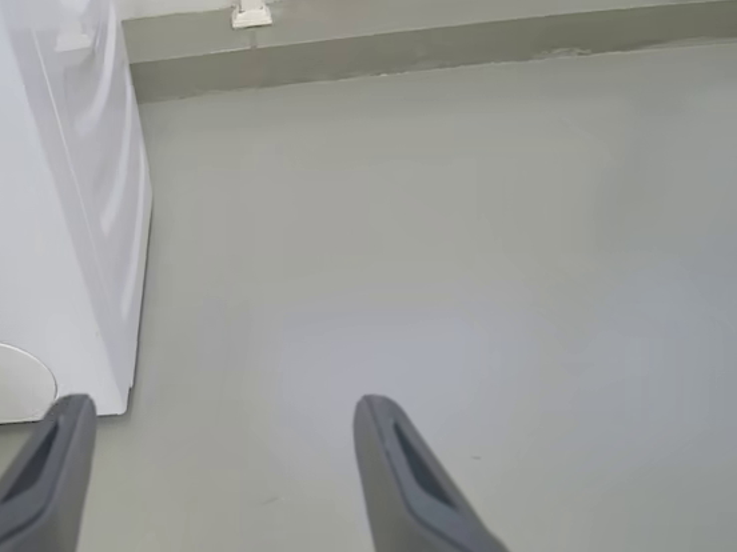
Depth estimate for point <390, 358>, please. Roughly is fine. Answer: 63cm
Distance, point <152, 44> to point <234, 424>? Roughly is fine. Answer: 73cm
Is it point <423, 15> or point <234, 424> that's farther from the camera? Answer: point <423, 15>
